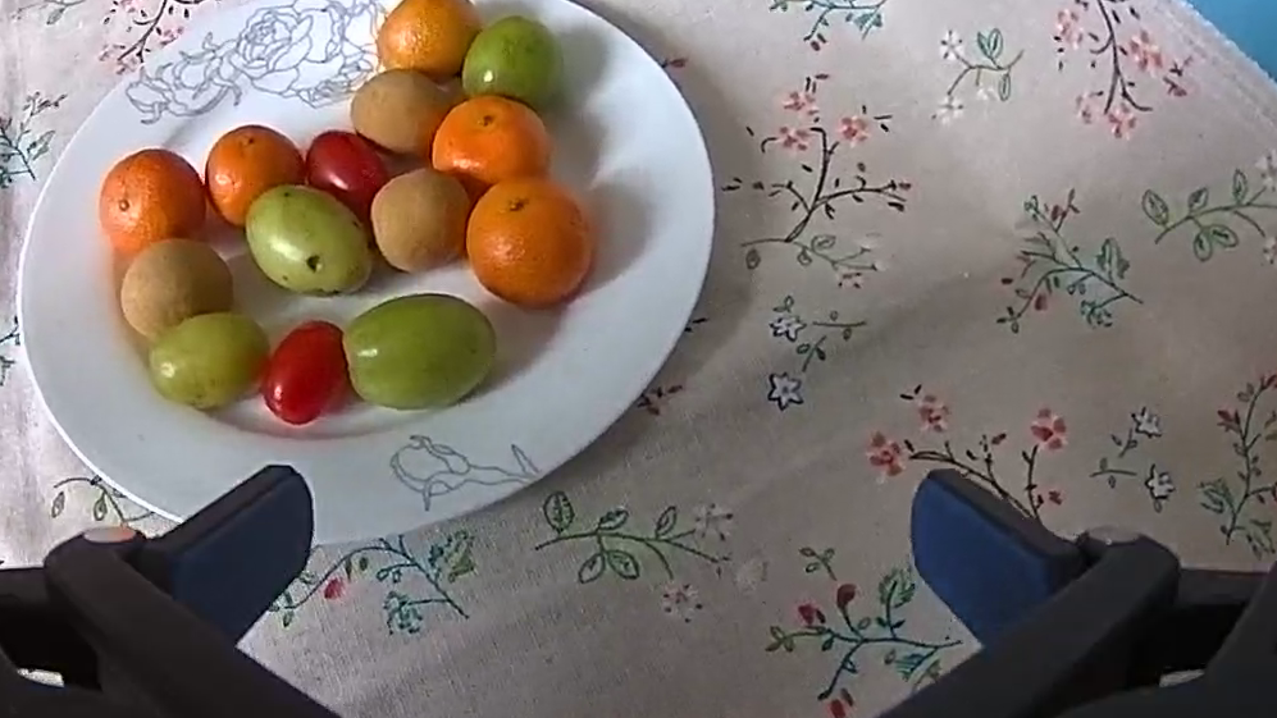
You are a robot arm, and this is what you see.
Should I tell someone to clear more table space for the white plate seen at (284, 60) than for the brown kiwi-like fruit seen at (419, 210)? Yes
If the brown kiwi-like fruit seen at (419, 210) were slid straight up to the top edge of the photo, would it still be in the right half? No
